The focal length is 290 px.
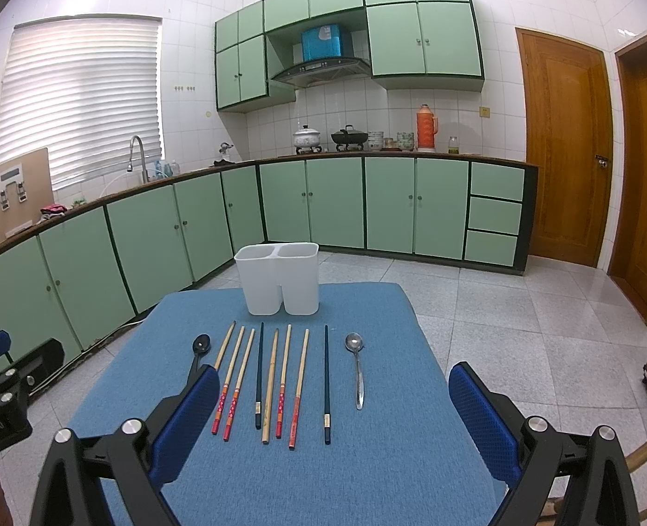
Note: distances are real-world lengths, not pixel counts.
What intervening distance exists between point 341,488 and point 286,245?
420 millimetres

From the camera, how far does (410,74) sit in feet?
5.223

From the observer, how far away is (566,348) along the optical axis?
0.955 meters

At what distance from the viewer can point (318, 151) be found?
232.8cm

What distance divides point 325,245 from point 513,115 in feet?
6.335

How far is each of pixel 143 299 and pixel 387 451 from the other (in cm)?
168.7

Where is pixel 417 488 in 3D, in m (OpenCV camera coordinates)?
(0.092, 0.222, 0.206)

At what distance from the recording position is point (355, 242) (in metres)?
2.178

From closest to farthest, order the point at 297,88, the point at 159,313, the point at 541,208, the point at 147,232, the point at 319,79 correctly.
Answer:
the point at 159,313
the point at 147,232
the point at 541,208
the point at 319,79
the point at 297,88

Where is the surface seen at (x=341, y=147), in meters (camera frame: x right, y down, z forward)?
(0.142, -0.952, 2.215)

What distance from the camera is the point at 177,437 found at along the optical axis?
6.7cm

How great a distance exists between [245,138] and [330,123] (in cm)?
99.5

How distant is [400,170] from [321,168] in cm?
59.3

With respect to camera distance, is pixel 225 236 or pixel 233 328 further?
pixel 225 236

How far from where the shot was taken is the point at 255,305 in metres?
0.533

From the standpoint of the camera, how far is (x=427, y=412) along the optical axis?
0.300m

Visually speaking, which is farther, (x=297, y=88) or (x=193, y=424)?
(x=297, y=88)

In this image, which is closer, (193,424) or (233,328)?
(193,424)

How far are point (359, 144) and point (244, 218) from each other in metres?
1.103

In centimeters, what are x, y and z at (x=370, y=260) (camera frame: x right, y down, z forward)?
(34.5, -2.0, 209.2)

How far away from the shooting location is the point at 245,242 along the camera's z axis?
7.551 feet

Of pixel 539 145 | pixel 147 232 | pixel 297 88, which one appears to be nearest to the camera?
pixel 147 232

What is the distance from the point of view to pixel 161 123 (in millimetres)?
1890
